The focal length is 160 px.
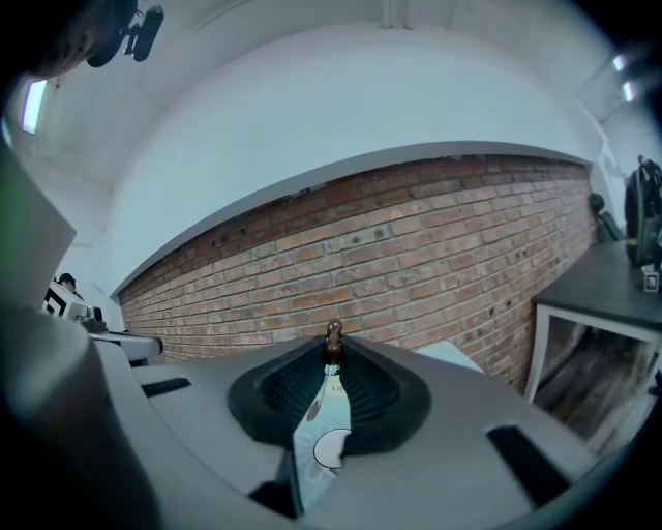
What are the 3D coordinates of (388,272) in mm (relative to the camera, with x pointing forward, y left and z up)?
(517, -196, -35)

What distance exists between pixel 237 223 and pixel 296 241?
1.012 feet

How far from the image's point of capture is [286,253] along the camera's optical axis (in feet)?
1.908

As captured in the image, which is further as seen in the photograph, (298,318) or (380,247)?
(298,318)

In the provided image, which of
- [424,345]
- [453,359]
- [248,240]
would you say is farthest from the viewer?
[248,240]

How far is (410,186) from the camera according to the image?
1.678 ft

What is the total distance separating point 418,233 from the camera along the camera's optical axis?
0.504m

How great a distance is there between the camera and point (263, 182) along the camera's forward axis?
455mm

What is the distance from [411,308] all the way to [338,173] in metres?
0.528

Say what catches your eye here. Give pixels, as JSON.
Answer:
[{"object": "cup", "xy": [328, 451]}, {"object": "spoon", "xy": [333, 339]}]

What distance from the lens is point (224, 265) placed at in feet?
2.067

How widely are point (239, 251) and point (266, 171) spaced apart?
0.352 meters

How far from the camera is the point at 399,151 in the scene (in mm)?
412

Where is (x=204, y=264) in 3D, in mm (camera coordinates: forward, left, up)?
(656, 638, -10)

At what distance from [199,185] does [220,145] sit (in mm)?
203

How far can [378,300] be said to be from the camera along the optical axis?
520mm

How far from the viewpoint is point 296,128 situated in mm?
445

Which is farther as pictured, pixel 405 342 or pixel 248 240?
pixel 248 240
